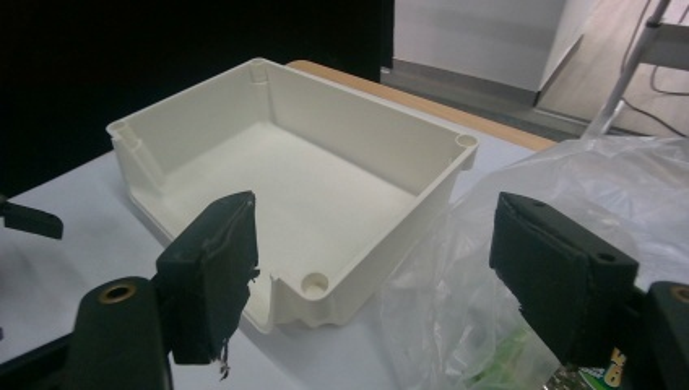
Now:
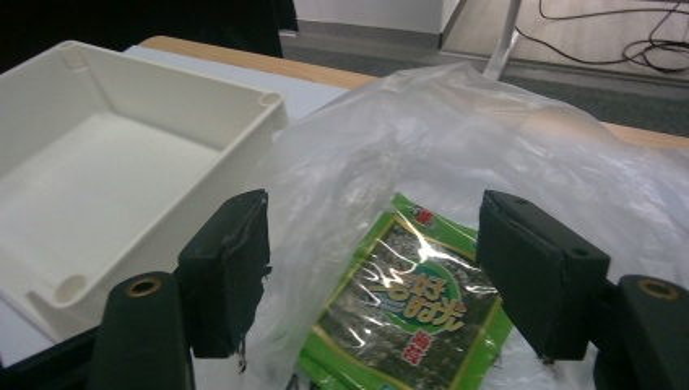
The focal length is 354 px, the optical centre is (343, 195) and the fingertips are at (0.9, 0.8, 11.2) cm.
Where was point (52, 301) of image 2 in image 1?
[301, 292]
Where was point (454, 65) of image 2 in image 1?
[664, 139]
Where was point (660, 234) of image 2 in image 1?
out of view
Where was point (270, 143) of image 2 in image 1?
[455, 181]
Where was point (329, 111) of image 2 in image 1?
[533, 163]
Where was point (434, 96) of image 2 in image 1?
[644, 166]
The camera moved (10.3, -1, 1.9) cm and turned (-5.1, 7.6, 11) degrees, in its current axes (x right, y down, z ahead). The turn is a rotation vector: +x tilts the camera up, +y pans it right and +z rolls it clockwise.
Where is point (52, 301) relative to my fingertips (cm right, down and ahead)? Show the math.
Same point in image 1: (301, 292)
Lens distortion: small
Without the rotation = (301, 292) rotated by (5.1, -7.6, -11) degrees = (271, 271)
Disparity in x = 271 - 52 = 219 px
Pixels from centre = 271 - 343 = -72 px
Depth = (focal length * move right - pixels from centre * move ahead) / disparity = (354 * 10.3 - (-72) * 1.9) / 219 = (3646.2 - (-136.8)) / 219 = 3783 / 219 = 17.3 cm
Right of the camera ≈ -14.4 cm
Down from the camera ≈ 5.2 cm
From the fingertips = (right, down, depth) - fingertips = (-14.4, 5.2, 17.3) - (0.9, 0.8, 11.2) = (-15.3, 4.4, 6.1) cm
Is that point where the fingertips would close? no
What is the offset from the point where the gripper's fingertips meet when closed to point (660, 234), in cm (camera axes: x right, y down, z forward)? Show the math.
Same point in image 1: out of view, so can't triangulate
Estimated depth ≈ 19.5 cm
Right of the camera ≈ 17.7 cm
Down from the camera ≈ 2.2 cm
From the fingertips = (right, down, depth) - fingertips = (17.7, 2.2, 19.5) - (0.9, 0.8, 11.2) = (16.8, 1.4, 8.3) cm
Is that point where the fingertips would close? no
